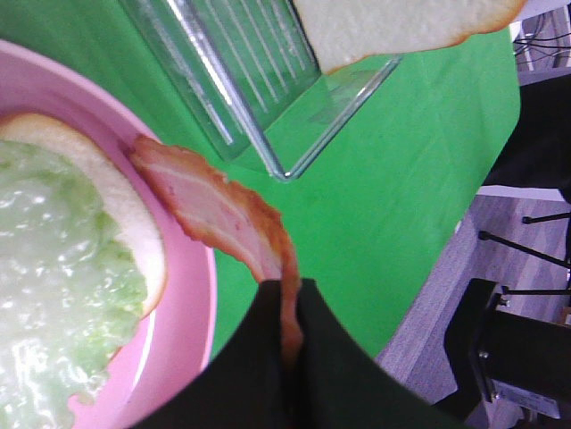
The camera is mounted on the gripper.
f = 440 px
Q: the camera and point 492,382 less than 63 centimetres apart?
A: yes
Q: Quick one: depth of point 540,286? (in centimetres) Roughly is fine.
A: 299 centimetres, roughly.
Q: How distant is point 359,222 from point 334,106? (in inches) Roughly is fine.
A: Roughly 5 inches in a straight line.
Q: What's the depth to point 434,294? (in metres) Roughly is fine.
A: Depth: 1.98 metres.
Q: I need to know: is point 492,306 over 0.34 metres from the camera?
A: yes
